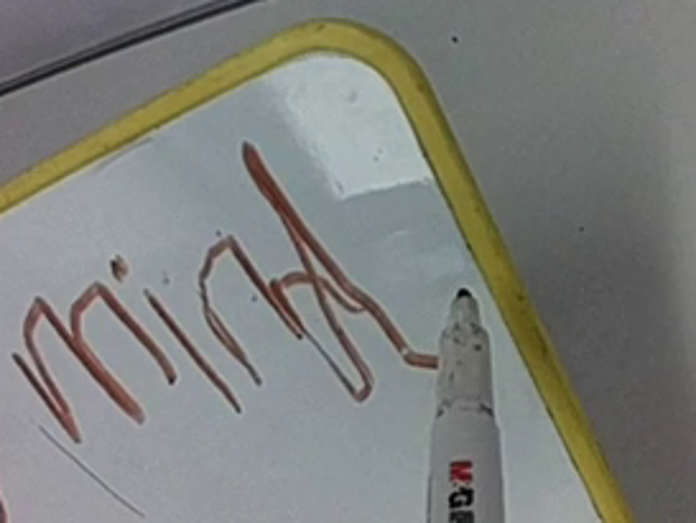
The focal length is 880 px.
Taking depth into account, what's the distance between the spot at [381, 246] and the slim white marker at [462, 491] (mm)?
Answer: About 72 mm.
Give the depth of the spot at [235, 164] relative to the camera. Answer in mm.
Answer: About 175 mm.
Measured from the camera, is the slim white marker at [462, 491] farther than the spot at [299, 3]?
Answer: Nope.
